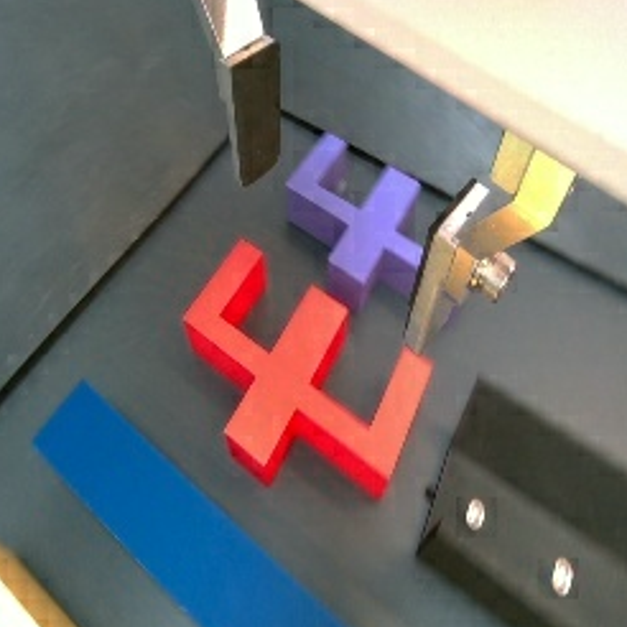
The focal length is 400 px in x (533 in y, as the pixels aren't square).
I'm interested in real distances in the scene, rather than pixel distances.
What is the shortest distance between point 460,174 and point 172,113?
0.861ft

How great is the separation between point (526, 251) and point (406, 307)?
0.402 ft

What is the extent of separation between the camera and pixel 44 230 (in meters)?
0.285

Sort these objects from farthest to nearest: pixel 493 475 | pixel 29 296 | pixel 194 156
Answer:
pixel 194 156 → pixel 29 296 → pixel 493 475

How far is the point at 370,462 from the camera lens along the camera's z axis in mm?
230

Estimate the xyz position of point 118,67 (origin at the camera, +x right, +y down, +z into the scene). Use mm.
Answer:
(-161, -152, 324)

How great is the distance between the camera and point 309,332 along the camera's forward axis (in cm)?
26.8

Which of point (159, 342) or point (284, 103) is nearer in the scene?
point (159, 342)

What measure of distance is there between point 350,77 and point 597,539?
0.339 m

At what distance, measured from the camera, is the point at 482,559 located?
0.192 metres

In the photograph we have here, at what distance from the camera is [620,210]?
1.041 feet

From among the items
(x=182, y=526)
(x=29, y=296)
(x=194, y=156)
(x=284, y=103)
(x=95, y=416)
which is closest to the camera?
(x=182, y=526)

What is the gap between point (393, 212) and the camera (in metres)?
0.320

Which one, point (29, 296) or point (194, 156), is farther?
point (194, 156)

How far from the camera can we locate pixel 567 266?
13.50 inches

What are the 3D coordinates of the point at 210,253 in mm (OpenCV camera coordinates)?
(-87, -38, 336)

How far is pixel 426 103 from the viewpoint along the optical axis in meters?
0.366

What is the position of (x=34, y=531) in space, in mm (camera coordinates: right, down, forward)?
(-167, 98, 233)

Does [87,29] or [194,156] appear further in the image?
[194,156]

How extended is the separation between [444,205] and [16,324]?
13.82 inches

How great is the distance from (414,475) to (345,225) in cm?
14.9

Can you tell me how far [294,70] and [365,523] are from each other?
334mm

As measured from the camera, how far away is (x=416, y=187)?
1.095 feet
